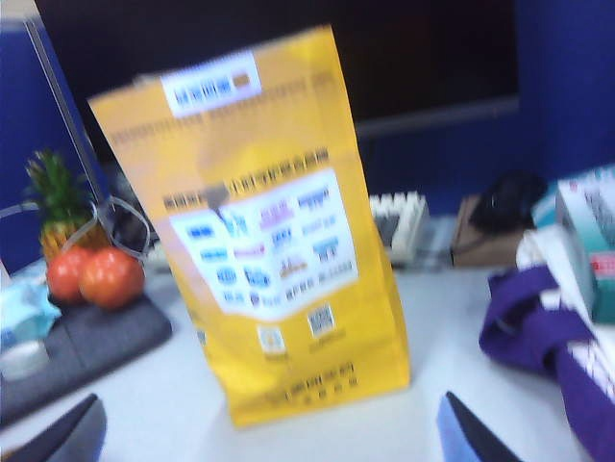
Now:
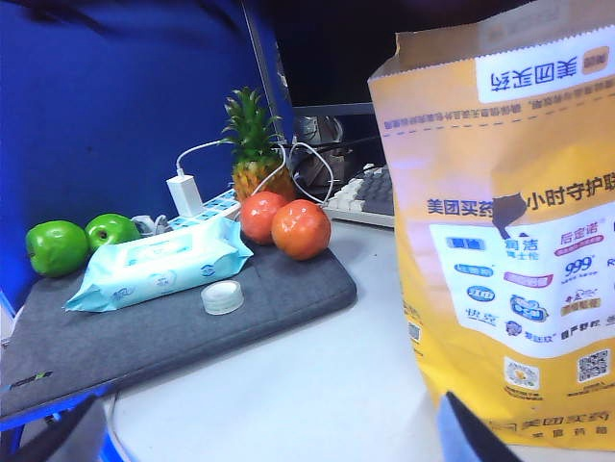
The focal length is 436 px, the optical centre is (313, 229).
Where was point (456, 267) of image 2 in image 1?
[202, 255]
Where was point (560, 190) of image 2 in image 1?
[250, 175]
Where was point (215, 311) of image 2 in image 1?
[14, 375]
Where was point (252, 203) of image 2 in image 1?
[59, 261]
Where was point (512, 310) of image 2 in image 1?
[248, 282]
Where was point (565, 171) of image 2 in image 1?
[251, 163]
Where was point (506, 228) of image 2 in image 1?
[220, 210]
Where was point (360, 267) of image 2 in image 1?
[178, 306]
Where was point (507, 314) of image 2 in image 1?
[247, 287]
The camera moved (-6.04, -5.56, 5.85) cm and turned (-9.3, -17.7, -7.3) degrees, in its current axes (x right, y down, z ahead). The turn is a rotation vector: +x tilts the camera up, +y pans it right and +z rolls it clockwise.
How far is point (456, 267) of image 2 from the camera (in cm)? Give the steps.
In image 1: (202, 255)
Lens distortion: small
Without the rotation = (202, 255) rotated by (9.3, 17.7, 7.3) degrees = (341, 178)
Shift in x = 341 - 456 = -115 px
Pixels from centre = 341 - 313 = 28 px
Depth = (focal length * move right - pixels from centre * move ahead) / shift = (436 * (-6.04) - 28 * 5.85) / (-115) = (-2633.44 - 163.8) / (-115) = -2797.24 / (-115) = 24.3 cm
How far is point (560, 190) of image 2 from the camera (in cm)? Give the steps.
In image 1: (250, 175)
Lens distortion: small
Without the rotation = (250, 175) rotated by (9.3, 17.7, 7.3) degrees = (398, 101)
Shift in x = 398 - 560 = -162 px
Pixels from centre = 398 - 313 = 85 px
Depth = (focal length * move right - pixels from centre * move ahead) / shift = (436 * (-6.04) - 85 * 5.85) / (-162) = (-2633.44 - 497.25) / (-162) = -3130.69 / (-162) = 19.3 cm
